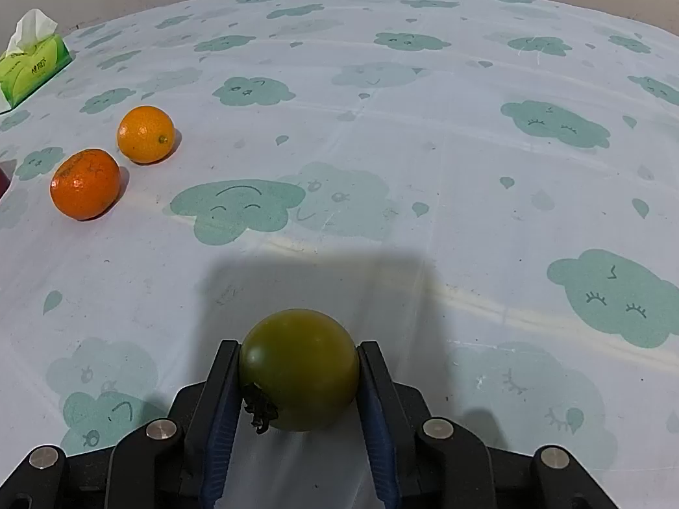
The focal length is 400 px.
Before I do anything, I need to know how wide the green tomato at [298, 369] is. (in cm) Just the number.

3.2

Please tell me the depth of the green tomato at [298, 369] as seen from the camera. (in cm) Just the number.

9.9

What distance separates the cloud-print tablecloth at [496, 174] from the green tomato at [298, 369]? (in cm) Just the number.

13.9

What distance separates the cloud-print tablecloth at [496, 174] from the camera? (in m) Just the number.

0.174

